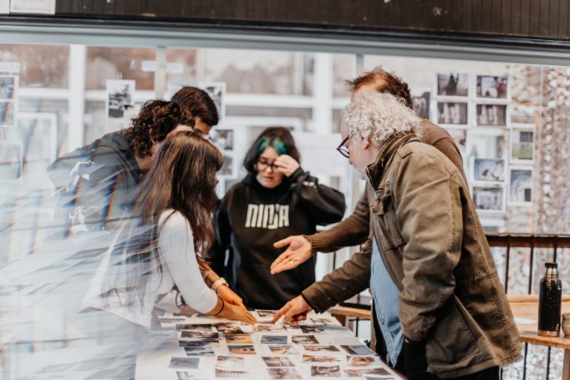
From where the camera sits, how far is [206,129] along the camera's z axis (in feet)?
9.85

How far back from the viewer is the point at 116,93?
392 cm

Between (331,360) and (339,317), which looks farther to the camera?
(339,317)

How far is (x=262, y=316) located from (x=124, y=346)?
2.61 feet

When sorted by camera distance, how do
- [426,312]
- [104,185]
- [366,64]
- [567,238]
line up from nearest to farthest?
[426,312] → [104,185] → [567,238] → [366,64]

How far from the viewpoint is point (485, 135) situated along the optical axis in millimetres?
4146

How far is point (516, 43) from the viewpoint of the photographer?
385 cm

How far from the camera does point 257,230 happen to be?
3053mm

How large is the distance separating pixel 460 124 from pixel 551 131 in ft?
2.07

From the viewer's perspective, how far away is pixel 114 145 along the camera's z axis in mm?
2774

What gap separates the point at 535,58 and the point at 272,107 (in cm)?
246

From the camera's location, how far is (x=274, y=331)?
2262 mm

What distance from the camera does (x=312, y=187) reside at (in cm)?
316

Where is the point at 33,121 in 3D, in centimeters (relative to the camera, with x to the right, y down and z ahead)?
(-156, -43, 398)

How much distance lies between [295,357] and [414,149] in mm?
717

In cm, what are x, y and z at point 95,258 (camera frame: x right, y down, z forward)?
(-57, 21, 192)

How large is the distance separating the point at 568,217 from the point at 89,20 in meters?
3.24

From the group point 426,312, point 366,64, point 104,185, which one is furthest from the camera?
point 366,64

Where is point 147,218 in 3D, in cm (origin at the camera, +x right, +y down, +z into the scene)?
(-44, 9, 205)

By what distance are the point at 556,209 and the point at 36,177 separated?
3298 millimetres

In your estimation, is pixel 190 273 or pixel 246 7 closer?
pixel 190 273

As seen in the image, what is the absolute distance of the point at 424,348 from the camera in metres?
1.90
